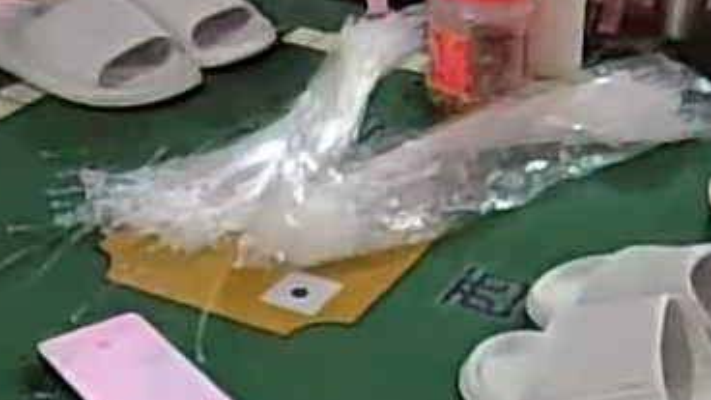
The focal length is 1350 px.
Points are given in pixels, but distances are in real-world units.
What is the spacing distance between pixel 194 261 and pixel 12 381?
17.0 cm

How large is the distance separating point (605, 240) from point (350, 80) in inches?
13.01

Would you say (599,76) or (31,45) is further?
(31,45)

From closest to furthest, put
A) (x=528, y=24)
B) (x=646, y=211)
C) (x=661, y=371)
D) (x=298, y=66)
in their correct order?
(x=661, y=371) → (x=646, y=211) → (x=528, y=24) → (x=298, y=66)

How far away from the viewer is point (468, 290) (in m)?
0.964

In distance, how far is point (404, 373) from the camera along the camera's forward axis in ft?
2.817

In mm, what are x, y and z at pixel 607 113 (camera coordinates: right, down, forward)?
(214, -74, 1126)

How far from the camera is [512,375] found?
822 mm

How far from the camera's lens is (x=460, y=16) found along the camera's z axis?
1165 millimetres

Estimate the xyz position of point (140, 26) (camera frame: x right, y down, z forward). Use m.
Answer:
(-0.202, -0.165, 1.293)

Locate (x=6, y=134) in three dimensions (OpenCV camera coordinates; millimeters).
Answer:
(-292, -56, 1168)

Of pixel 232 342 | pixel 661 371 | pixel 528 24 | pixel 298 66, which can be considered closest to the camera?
pixel 661 371

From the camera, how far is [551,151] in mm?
1092

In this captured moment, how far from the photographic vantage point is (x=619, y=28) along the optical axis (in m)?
1.367

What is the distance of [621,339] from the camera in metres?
0.792

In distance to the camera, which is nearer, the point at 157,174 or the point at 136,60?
the point at 157,174

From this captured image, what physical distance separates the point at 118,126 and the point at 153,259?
213 millimetres

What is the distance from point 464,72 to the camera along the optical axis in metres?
1.170

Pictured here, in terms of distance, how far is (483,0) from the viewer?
115.7 cm

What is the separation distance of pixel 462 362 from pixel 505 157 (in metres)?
0.267

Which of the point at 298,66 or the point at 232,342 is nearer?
the point at 232,342

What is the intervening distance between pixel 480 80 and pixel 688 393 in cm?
43.5

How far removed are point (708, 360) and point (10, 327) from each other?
0.456 metres
